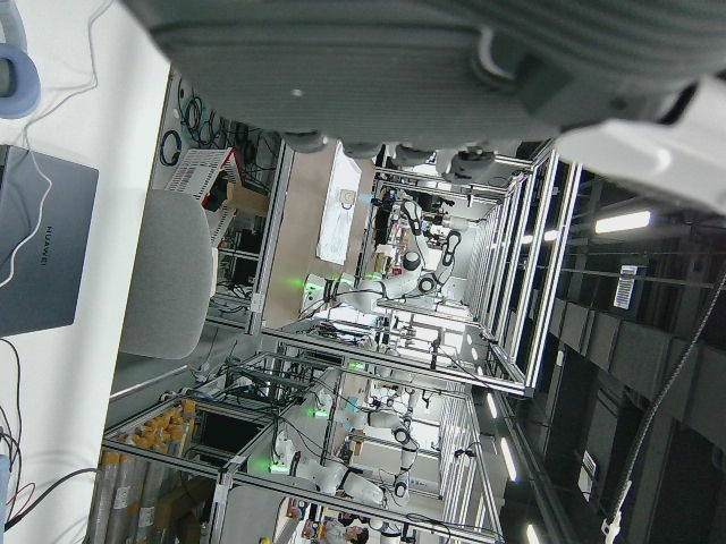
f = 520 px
<question>Estimate the distance that separates the spot at pixel (676,47) and the spot at pixel (115,270). [mm]</question>
<answer>1097 mm</answer>
<question>Is it the spot at pixel (676,47) or the spot at pixel (98,294) that's closer to the camera?</question>
<answer>The spot at pixel (676,47)</answer>
<question>What's the depth to the spot at pixel (634,68), in mm?</question>
<answer>79 mm</answer>
<question>Which of these two is further from the camera: the spot at pixel (184,325), the spot at pixel (364,83)?</question>
<answer>The spot at pixel (184,325)</answer>
<question>How far back from the lens is the spot at pixel (153,300), in mm?</question>
<answer>1182 mm</answer>
